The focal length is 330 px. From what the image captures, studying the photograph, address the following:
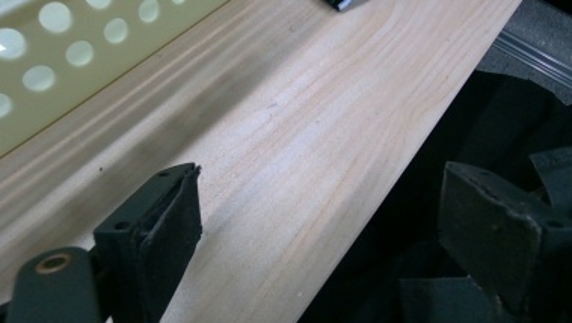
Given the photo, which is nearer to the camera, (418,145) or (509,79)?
(418,145)

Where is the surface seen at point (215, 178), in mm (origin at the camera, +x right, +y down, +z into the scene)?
(-26, 6, 122)

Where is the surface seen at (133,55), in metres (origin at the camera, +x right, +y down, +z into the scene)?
(-0.062, -0.043, 0.134)

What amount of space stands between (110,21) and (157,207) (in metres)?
0.08

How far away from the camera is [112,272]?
0.06 meters

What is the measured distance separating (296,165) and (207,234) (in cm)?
4.1

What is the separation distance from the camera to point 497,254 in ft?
0.24

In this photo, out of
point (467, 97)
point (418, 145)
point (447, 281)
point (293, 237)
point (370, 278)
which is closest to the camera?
point (293, 237)

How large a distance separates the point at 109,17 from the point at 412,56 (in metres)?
0.13

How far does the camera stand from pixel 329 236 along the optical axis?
4.57 inches

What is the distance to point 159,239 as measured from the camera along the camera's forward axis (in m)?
0.07

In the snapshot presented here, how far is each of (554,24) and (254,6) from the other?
1.55 metres

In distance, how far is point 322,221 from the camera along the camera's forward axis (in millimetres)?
118

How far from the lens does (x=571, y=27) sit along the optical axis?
121.2 cm

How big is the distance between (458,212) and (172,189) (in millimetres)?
73

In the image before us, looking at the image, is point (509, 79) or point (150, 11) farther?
point (509, 79)

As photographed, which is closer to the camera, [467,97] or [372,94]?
[372,94]

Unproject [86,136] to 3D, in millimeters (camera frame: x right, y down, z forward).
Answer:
(-75, -9, 124)

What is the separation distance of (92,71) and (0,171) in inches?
1.83

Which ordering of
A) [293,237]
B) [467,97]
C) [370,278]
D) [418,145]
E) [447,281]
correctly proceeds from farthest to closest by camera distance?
[467,97]
[370,278]
[447,281]
[418,145]
[293,237]

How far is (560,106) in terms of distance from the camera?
289mm

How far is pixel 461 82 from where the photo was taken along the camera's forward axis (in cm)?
15.1

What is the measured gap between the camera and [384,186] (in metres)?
0.13
